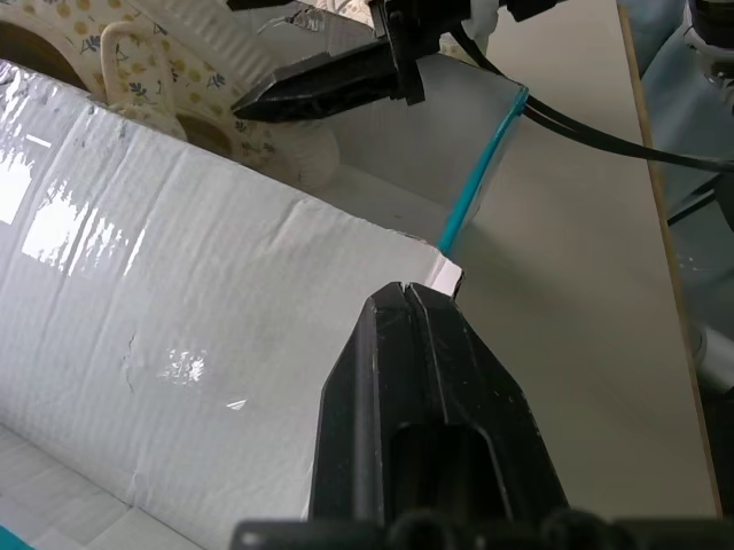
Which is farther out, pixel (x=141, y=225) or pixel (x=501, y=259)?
pixel (x=501, y=259)
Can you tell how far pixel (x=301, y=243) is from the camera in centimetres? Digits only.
13
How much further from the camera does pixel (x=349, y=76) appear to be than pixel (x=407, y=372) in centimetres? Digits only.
13
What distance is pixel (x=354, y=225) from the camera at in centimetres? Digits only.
13
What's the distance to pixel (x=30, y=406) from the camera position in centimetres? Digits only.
16
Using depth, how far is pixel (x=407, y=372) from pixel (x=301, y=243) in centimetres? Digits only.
8
